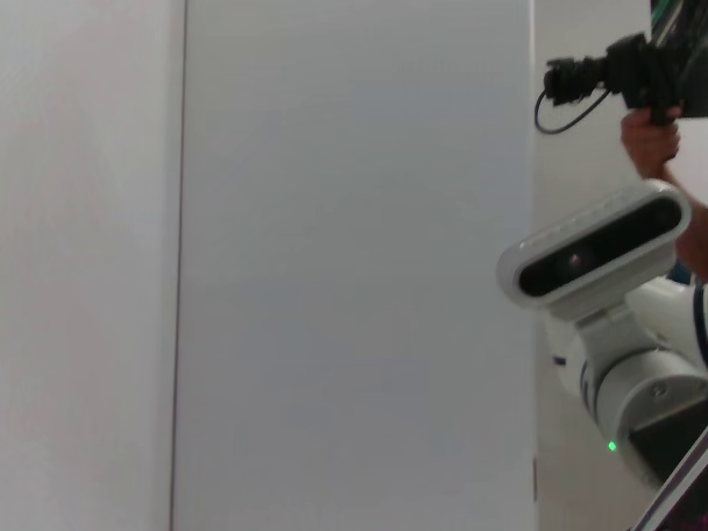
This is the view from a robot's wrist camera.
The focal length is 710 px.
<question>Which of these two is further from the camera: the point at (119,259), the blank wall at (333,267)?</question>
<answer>the blank wall at (333,267)</answer>
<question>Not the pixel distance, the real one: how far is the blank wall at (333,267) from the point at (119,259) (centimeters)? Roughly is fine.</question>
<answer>~23 cm</answer>
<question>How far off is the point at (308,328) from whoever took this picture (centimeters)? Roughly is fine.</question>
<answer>~78 cm</answer>
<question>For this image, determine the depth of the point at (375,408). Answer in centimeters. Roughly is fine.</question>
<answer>~76 cm</answer>
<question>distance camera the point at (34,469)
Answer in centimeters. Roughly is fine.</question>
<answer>~55 cm</answer>
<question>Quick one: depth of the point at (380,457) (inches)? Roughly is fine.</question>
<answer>~30 in</answer>
